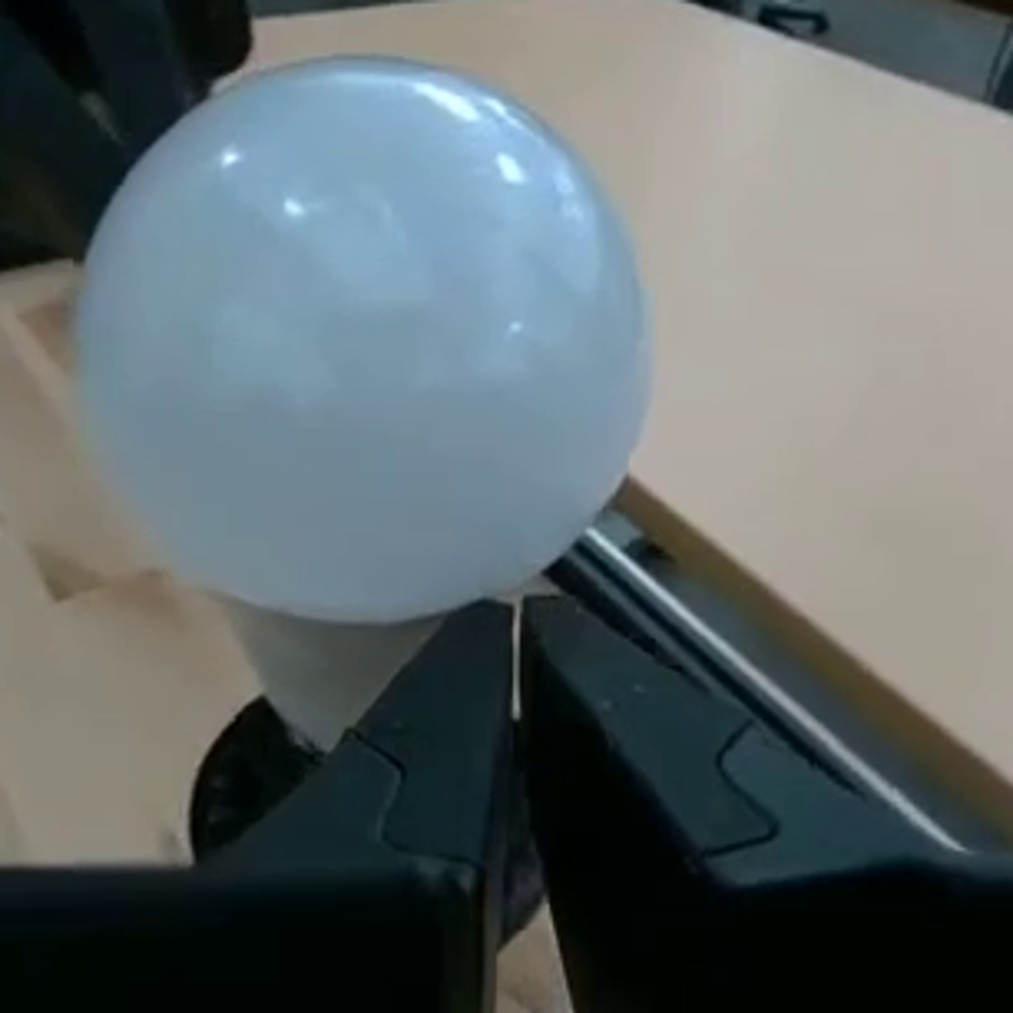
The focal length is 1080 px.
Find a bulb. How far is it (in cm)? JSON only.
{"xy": [365, 322], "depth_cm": 9.7}
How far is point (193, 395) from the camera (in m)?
0.10
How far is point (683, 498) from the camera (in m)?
0.53
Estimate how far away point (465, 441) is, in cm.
9.9
